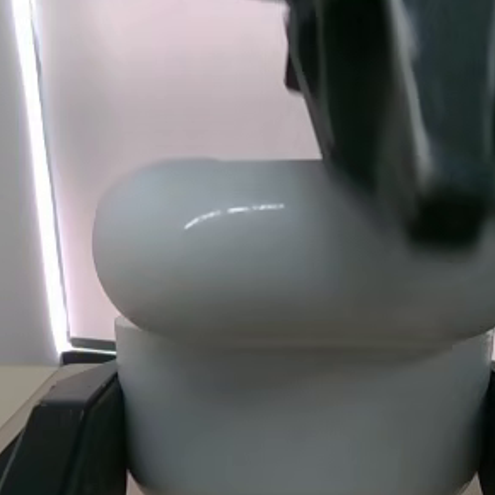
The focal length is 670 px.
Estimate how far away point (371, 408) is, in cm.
8.4
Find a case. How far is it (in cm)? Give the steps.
Location: (302, 364)
Endpoints: (116, 343), (492, 343)
Span in the image = 492 - 116 = 376 px
Actual span ~ 4.8 cm
Depth = focal length * actual span / span in the image = 670 * 4.8 / 376 = 8.6 cm
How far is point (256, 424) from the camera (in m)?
0.085
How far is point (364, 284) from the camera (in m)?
0.072
